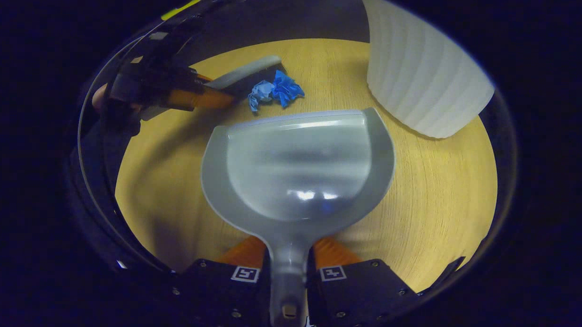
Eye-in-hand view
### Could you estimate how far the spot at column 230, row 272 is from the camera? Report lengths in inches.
2 in.

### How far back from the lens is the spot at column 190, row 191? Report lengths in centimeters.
20 cm.

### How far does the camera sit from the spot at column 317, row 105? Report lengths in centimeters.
21 cm.

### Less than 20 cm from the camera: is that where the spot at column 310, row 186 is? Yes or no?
Yes.

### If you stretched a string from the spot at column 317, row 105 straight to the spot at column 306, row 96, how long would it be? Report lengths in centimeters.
3 cm.

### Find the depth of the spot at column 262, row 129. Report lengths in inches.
7 in.

